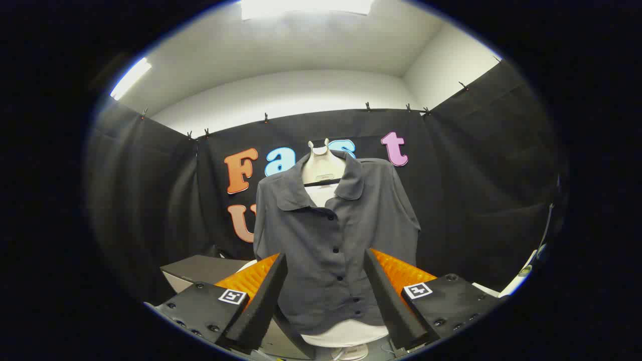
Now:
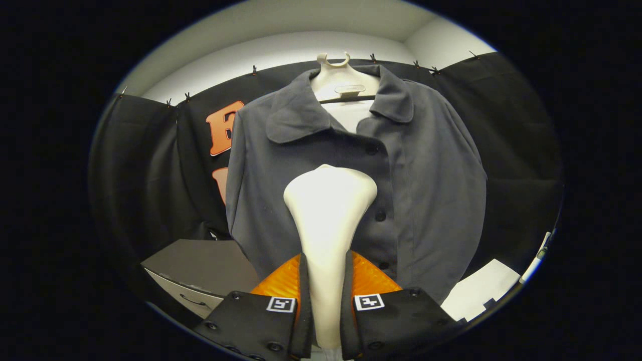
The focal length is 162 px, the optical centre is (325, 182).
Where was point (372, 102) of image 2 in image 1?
[336, 186]
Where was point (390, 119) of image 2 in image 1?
[345, 198]
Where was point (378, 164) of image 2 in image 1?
[334, 225]
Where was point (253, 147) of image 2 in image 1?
[269, 209]
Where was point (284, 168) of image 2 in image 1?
[286, 224]
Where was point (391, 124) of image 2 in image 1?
[346, 201]
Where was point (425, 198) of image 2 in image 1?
[364, 242]
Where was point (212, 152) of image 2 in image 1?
[229, 191]
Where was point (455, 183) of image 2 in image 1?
[390, 233]
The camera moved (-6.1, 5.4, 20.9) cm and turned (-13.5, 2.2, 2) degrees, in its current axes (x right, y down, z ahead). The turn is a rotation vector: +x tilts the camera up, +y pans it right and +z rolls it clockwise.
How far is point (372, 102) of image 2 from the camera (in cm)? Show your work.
Match in image 1: (336, 186)
Lens distortion: too large to triangulate
Estimated depth ≈ 22.0 cm
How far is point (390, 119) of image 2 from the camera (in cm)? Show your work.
Match in image 1: (345, 198)
Lens distortion: too large to triangulate
Estimated depth ≈ 21.0 cm
